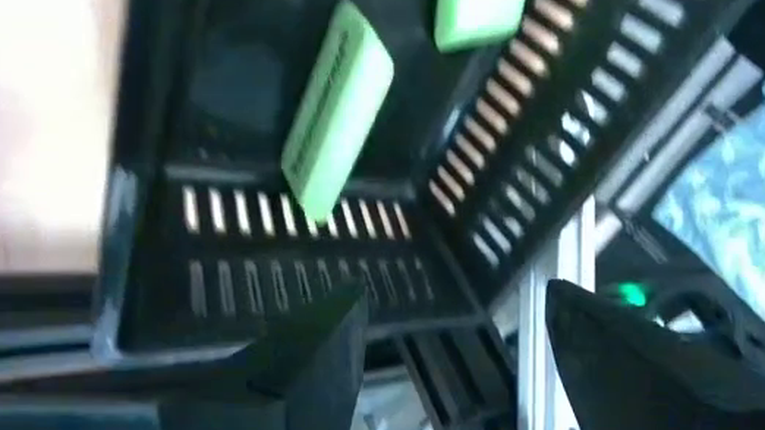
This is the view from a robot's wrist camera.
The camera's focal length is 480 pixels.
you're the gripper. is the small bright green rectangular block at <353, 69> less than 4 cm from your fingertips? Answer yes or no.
no
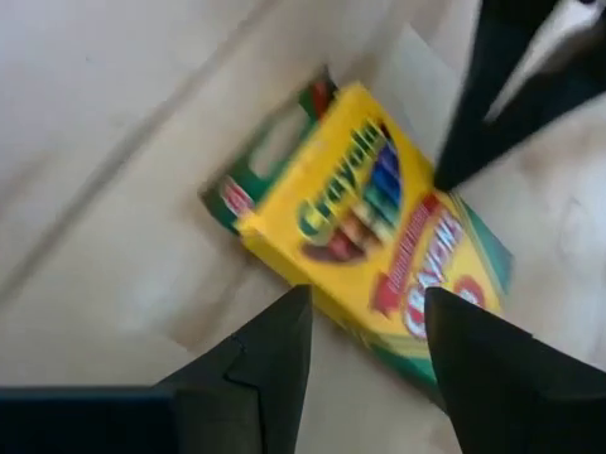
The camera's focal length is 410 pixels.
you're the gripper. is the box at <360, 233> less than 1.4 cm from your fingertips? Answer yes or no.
no
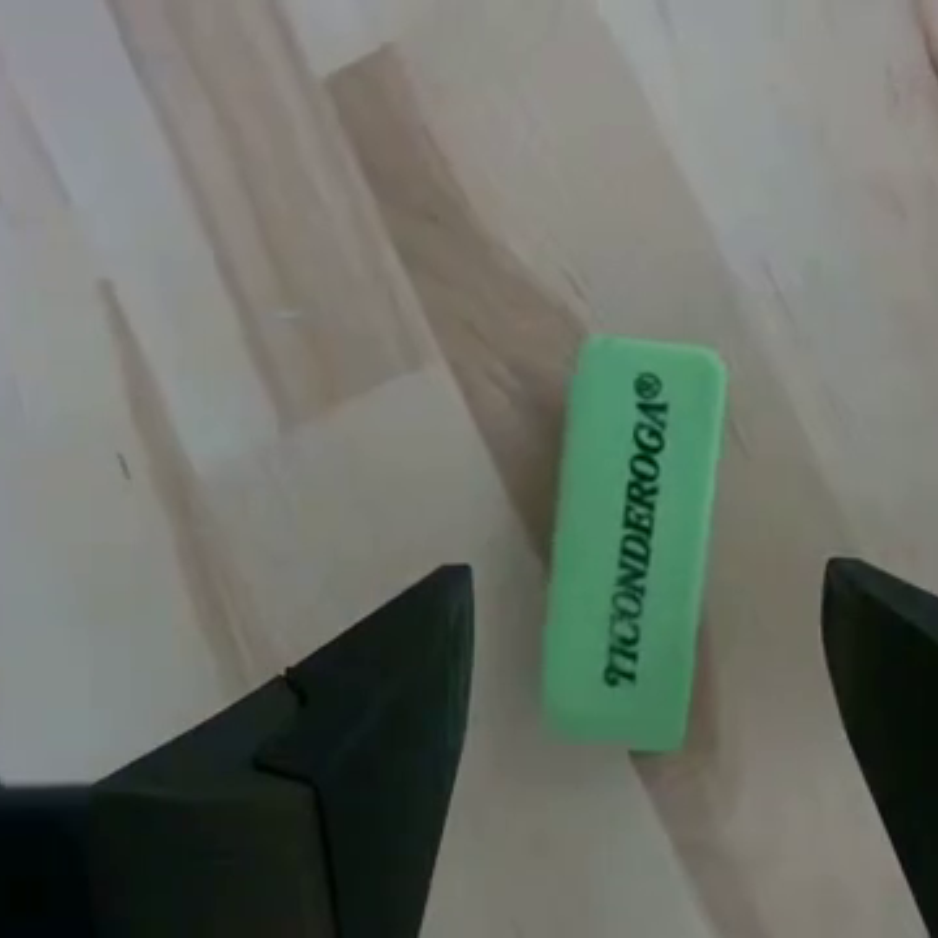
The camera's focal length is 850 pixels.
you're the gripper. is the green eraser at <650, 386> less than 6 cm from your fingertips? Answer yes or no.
yes
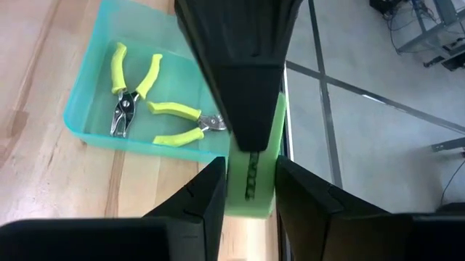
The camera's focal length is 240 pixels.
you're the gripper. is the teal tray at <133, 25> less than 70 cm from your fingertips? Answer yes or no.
yes
